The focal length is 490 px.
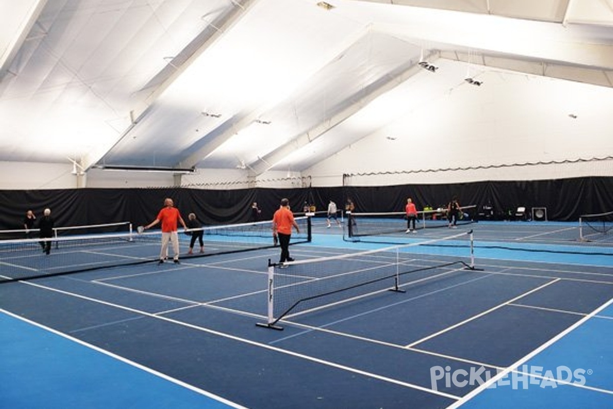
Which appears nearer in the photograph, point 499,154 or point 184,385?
point 184,385

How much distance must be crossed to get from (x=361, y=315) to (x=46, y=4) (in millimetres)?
12763

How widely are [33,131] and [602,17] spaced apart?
72.0 ft

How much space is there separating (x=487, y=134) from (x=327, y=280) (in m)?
25.0

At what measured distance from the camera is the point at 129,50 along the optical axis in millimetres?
18000

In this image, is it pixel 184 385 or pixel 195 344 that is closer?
pixel 184 385

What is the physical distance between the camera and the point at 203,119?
85.7ft

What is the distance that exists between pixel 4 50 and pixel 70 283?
908 cm

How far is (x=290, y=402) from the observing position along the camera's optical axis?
4797mm

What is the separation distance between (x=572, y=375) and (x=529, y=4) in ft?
28.0

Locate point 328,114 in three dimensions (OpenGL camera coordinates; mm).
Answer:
(1394, 5755, -31656)

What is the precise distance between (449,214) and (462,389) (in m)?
21.5

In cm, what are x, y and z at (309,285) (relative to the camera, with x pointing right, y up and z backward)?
(6, -178, -1084)

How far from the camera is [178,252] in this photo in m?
14.7

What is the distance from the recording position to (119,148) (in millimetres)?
26828

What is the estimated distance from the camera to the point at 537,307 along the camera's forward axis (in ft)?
27.8

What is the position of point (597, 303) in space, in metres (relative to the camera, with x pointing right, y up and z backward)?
(5.11, -1.73, -8.65)

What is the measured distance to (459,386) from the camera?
16.7 feet

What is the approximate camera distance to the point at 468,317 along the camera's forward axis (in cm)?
784

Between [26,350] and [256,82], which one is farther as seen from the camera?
[256,82]

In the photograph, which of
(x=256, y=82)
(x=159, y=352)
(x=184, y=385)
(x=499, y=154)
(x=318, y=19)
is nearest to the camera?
(x=184, y=385)

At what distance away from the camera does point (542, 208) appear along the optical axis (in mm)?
30156

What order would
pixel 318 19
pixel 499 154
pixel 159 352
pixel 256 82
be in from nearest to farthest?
1. pixel 159 352
2. pixel 318 19
3. pixel 256 82
4. pixel 499 154
